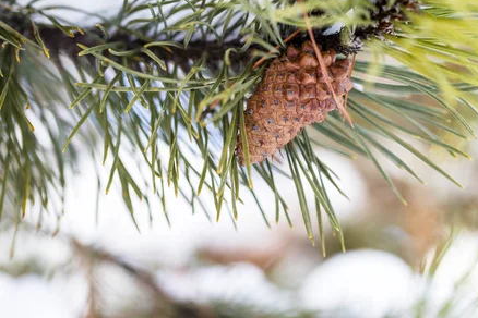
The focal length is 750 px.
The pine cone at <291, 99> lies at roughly 23.6 cm from the camera.
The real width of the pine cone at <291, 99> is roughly 2.3 cm.
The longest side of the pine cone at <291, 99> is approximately 4.5 cm.
